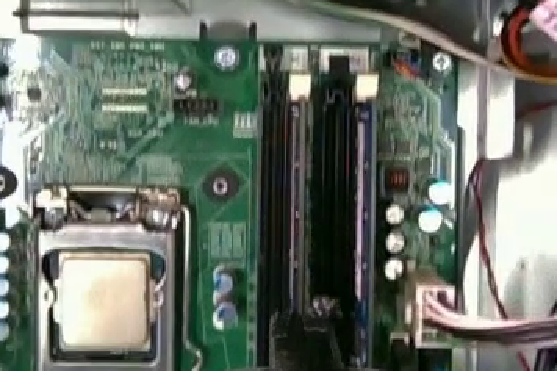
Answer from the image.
What's the camera's distance to the motherboard?
0.21 metres.
From this photo, how wide is the processor socket seen at (104, 288)?
0.03 metres.
